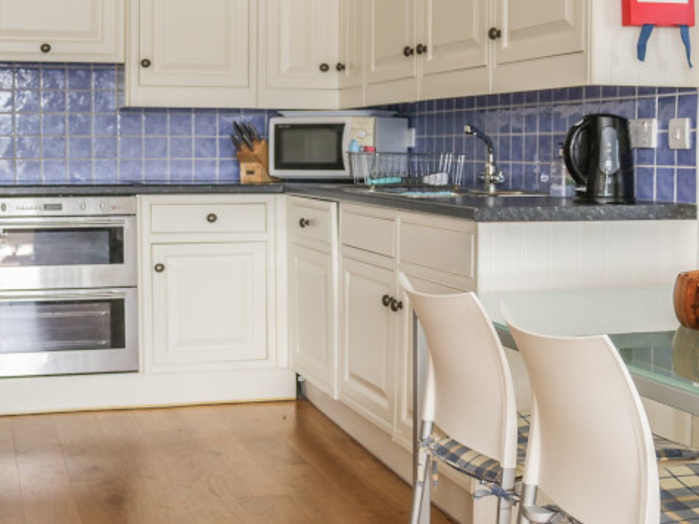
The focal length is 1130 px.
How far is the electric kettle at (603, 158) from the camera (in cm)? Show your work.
Endpoints: (598, 113), (598, 203)
True span ≈ 24.2 cm
Span in the image = 203 - 113 = 90 px
Distance from the camera = focal length · true span / span in the image = 1130 · 24.2 / 90 = 303.8 cm
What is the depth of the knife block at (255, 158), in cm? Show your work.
Endpoints: (255, 140), (262, 184)
True span ≈ 19.5 cm
Span in the image = √((262 - 255)² + (184 - 140)²) = 45 px
Distance from the camera = focal length · true span / span in the image = 1130 · 19.5 / 45 = 489.7 cm
